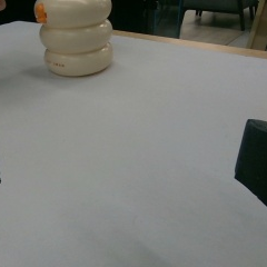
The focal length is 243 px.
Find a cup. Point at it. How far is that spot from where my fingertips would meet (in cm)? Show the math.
Where the fingertips would meet: at (119, 147), depth ≈ 11.2 cm
Cup: at (77, 37), depth ≈ 30.5 cm
Forward = object depth - fingertip depth = 30.5 - 11.2 = 19.3 cm
Right of the fingertips ≈ -3.7 cm
Down from the fingertips ≈ -12.8 cm
Distance = sqrt(forward^2 + right^2 + down^2) = sqrt(19.3^2 + (-3.7)^2 + (-12.8)^2) = 23.5 cm
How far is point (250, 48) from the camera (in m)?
1.352
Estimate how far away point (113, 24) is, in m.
1.425
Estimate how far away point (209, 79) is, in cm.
30.7
